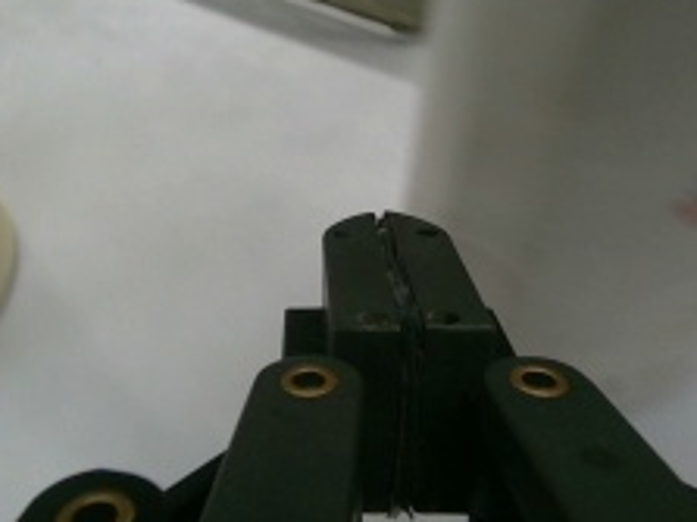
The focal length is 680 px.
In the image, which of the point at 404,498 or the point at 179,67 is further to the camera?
the point at 179,67

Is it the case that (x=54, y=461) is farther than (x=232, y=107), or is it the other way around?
(x=232, y=107)

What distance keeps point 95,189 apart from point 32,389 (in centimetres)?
6.4

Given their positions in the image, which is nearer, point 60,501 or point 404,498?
point 60,501

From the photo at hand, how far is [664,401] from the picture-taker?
16.8 centimetres

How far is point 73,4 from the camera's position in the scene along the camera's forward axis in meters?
0.251

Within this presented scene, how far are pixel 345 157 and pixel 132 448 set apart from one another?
10.3 cm

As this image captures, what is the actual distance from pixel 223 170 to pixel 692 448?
0.475ft

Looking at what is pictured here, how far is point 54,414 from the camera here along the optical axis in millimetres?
166

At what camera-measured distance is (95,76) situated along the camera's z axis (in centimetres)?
22.9

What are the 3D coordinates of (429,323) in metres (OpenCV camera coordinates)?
(0.009, 0.007, 0.078)

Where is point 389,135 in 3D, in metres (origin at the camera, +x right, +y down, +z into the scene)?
(0.013, -0.039, 0.213)

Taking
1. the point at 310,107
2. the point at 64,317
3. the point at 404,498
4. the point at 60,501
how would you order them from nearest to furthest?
the point at 60,501, the point at 404,498, the point at 64,317, the point at 310,107

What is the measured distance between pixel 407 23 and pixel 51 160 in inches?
4.96

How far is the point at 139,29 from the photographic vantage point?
0.793 feet

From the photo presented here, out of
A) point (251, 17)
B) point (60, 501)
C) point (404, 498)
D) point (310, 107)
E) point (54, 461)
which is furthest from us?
point (251, 17)

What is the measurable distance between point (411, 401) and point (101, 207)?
0.147 metres

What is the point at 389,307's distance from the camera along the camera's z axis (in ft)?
0.274

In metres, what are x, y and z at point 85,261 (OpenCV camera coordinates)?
(-0.074, 0.000, 0.190)

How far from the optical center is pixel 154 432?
0.164 meters

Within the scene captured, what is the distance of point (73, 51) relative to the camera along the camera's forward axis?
0.236 metres

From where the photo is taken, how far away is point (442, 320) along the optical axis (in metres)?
0.081

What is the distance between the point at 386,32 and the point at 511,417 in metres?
0.197
